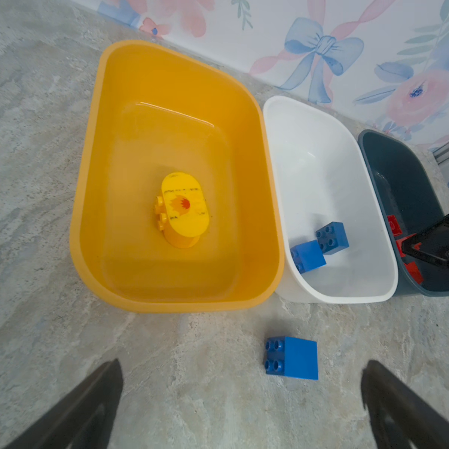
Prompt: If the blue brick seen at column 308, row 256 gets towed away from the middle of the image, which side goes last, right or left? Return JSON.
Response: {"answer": "left"}

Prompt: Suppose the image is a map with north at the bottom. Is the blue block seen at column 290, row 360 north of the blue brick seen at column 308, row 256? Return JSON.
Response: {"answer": "yes"}

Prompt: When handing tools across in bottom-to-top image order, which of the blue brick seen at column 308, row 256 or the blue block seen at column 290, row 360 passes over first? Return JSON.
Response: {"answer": "the blue block"}

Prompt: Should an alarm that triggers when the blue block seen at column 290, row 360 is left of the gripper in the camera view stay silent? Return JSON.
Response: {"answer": "yes"}

